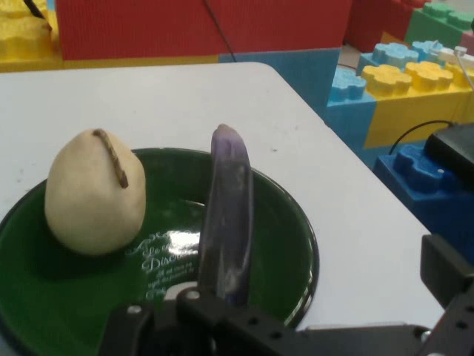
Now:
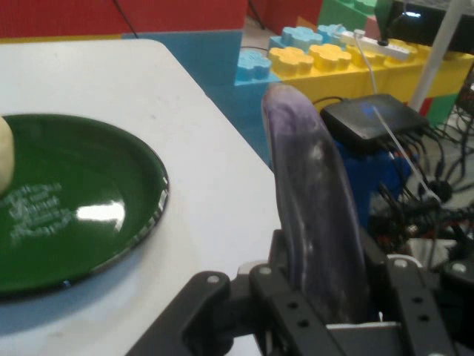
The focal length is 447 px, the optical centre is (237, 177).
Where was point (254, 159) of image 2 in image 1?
[397, 207]
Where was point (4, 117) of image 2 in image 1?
[134, 152]
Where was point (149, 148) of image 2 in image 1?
[289, 195]
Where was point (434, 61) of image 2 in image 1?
out of view
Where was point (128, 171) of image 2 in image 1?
[263, 220]
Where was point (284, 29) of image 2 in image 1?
[376, 45]
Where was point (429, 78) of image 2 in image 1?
out of view
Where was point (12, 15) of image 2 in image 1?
[115, 36]
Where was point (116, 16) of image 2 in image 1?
[215, 37]
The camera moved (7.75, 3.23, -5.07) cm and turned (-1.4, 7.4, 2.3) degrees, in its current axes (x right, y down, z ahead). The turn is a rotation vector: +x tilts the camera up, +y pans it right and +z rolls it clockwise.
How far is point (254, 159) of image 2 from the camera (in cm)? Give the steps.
Match in image 1: (397, 207)
Lens distortion: small
With the camera's turn undone = (397, 207) rotated by (1.4, -7.4, -2.3) degrees = (335, 190)
Disparity in x = 335 - 254 = 81 px
Pixels from centre = 335 - 237 = 98 px
Depth = (focal length * move right - pixels from centre * move ahead) / disparity = (447 * 7.75 - 98 * (-5.07)) / 81 = (3464.25 - (-496.86)) / 81 = 3961.11 / 81 = 48.9 cm
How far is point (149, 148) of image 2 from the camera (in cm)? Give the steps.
Match in image 1: (289, 195)
Lens distortion: small
With the camera's turn undone = (289, 195) rotated by (1.4, -7.4, -2.3) degrees = (231, 183)
Disparity in x = 231 - 149 = 82 px
Pixels from centre = 231 - 237 = -6 px
Depth = (focal length * move right - pixels from centre * move ahead) / disparity = (447 * 7.75 - (-6) * (-5.07)) / 82 = (3464.25 - 30.42) / 82 = 3433.83 / 82 = 41.9 cm
